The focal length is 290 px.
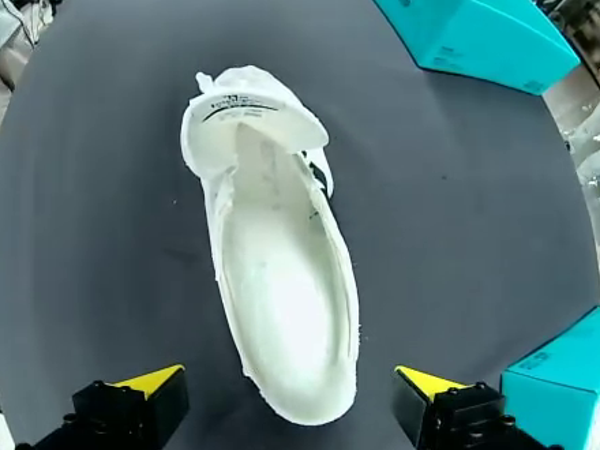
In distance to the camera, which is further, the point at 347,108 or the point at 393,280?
the point at 347,108

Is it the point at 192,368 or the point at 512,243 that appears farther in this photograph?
the point at 512,243

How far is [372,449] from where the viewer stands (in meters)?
0.208

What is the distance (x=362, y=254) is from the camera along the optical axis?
0.837 feet

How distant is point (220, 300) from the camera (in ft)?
0.764

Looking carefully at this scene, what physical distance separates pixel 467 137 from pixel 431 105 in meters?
0.059

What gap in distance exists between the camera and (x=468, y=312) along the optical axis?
0.251 meters

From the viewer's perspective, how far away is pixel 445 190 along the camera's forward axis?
0.926 ft

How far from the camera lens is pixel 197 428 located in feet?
0.656

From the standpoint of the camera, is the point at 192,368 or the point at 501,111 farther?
the point at 501,111

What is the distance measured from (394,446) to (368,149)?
30.5cm

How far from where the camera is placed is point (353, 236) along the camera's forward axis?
258mm

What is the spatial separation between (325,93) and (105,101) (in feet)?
0.882

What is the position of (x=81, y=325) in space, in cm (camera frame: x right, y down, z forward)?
(-21.9, 9.1, 21.1)

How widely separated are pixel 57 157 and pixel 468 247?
48.8cm

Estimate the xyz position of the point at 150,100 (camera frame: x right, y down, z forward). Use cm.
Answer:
(-16.9, -15.2, 28.0)

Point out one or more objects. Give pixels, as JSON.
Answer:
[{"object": "shoe", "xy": [277, 239]}]

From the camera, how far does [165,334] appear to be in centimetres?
22.0
